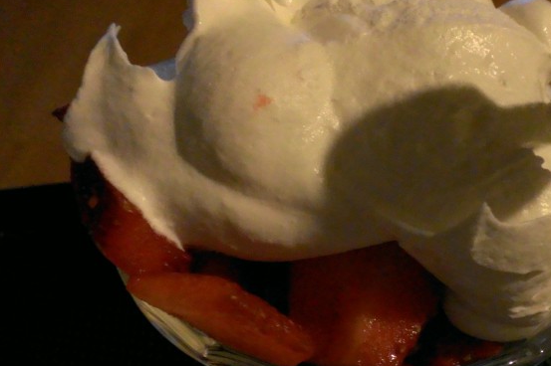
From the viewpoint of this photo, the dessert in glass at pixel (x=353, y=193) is 0.135 m away.
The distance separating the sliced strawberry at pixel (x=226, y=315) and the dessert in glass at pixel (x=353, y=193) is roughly 0.030 m.
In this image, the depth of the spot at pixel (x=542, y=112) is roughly 0.139 m.
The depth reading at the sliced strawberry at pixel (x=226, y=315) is 0.135 m.
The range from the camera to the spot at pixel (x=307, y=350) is 0.137 m.
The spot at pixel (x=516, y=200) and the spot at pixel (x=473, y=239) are 0.011 m apart.
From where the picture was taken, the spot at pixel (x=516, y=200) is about 0.136 m away.
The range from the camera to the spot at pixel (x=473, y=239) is 0.131 m.
